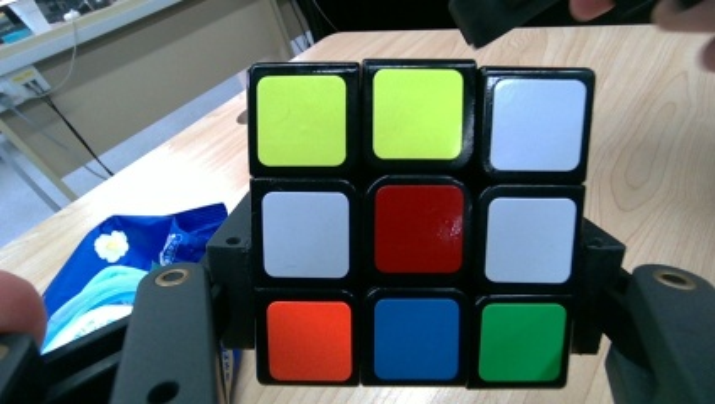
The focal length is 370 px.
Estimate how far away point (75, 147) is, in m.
1.26
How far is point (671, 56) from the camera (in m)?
0.31
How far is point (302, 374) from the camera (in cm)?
7.5
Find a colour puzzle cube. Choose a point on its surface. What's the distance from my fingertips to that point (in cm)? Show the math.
Where the fingertips would meet: pixel (388, 226), depth ≈ 11.4 cm
Colour puzzle cube: pixel (419, 155), depth ≈ 6.6 cm
Forward = object depth - fingertip depth = 6.6 - 11.4 = -4.8 cm
Right of the fingertips ≈ 0.2 cm
Down from the fingertips ≈ -1.6 cm
Straight-line distance = √(forward² + right² + down²) = √((-4.8)² + 0.2² + (-1.6)²) = 5.1 cm
